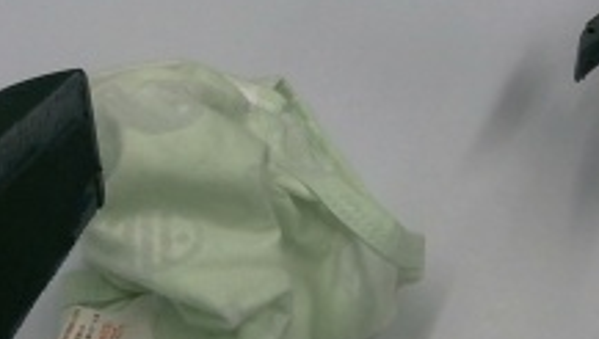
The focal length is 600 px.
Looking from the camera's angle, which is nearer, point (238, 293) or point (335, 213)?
point (238, 293)

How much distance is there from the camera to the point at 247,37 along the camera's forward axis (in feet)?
1.08

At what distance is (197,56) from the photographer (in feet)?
1.04

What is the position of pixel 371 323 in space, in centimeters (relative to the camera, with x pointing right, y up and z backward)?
(2.4, -5.0, -19.9)

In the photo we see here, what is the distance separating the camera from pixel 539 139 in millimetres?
299

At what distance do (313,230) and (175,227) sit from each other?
4.5cm

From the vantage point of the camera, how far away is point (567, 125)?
30.7cm

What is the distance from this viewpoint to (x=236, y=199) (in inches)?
6.52

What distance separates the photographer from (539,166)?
285 mm

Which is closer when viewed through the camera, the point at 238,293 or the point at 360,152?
the point at 238,293

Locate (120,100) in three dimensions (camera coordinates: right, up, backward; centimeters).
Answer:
(-4.8, 1.9, -16.3)

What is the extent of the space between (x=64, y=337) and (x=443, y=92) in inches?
8.58

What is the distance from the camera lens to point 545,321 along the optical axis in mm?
230

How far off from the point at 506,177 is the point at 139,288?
0.18 metres

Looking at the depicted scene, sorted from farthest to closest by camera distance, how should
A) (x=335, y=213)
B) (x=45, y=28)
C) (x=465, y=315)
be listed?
(x=45, y=28), (x=465, y=315), (x=335, y=213)

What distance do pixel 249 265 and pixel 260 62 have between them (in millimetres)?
177

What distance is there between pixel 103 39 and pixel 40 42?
31 millimetres

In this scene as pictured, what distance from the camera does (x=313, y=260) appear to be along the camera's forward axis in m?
0.19

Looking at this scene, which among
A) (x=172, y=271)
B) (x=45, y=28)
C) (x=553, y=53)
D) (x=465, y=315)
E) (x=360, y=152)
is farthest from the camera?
(x=553, y=53)

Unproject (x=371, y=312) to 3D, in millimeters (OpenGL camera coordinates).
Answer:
(23, -46, -196)

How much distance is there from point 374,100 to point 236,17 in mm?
98

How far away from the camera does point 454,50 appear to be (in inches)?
13.44
